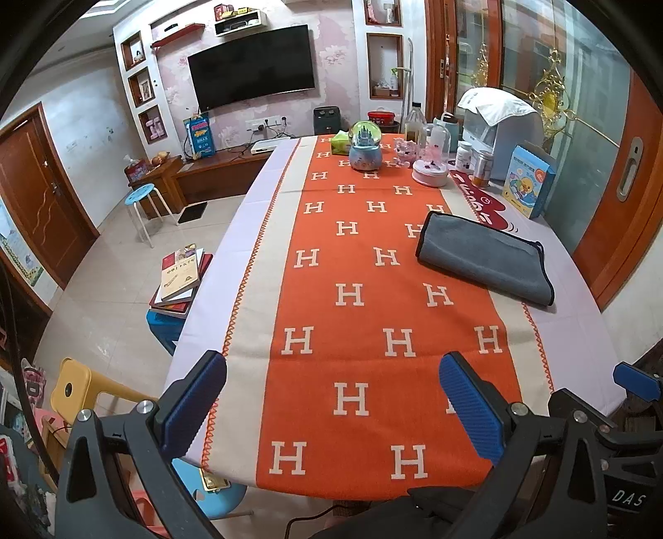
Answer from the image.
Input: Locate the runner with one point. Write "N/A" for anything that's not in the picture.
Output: <352, 290>
